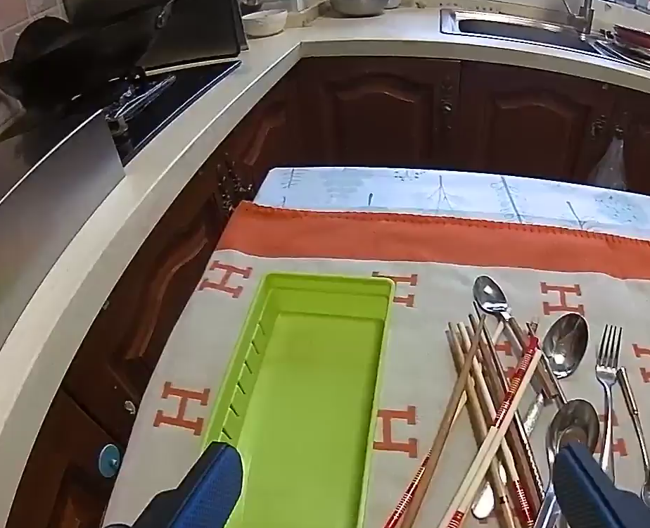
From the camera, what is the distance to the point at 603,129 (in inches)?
32.85

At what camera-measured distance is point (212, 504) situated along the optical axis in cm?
9.2

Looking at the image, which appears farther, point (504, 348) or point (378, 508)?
point (504, 348)

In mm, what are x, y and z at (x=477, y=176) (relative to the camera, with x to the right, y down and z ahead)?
(212, -130, 585)

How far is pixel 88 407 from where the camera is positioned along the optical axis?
36.9 cm

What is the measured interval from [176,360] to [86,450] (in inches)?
5.50

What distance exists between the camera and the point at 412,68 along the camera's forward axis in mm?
867

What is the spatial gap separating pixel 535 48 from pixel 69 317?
0.963m

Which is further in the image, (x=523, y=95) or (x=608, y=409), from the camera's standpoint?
(x=523, y=95)

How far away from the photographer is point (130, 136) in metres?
0.566

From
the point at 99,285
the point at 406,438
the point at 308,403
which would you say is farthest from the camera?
the point at 99,285

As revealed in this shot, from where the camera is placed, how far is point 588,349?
34.4cm

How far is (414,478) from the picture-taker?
280mm

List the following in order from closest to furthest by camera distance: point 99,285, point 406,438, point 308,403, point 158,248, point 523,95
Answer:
point 406,438 < point 308,403 < point 99,285 < point 158,248 < point 523,95

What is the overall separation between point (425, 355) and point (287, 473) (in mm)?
157

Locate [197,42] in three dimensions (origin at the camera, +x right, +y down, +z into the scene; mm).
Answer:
(-288, -476, 819)

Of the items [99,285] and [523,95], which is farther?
[523,95]

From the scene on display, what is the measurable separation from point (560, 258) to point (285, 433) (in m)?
0.348

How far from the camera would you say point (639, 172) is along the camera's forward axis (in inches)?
34.12

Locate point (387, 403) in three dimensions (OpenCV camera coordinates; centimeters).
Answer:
(4.9, 11.2, 33.3)

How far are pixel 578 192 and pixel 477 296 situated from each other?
29.4 centimetres

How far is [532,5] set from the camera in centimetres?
111.7

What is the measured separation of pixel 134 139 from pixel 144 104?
15.1 cm
